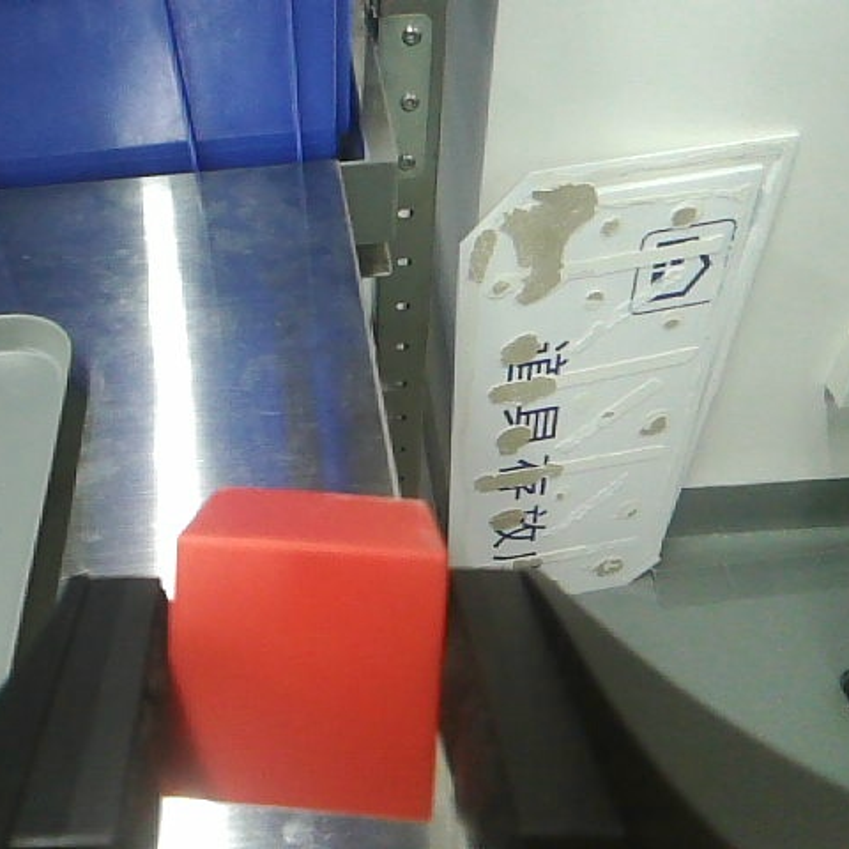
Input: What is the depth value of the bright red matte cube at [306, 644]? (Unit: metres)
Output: I'd say 0.101m.
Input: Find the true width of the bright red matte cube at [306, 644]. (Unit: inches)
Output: Just about 1.2in.
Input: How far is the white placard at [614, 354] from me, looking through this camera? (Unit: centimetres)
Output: Close to 91.9cm.
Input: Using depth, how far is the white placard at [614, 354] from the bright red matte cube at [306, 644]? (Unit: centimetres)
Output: Just about 88.4cm.
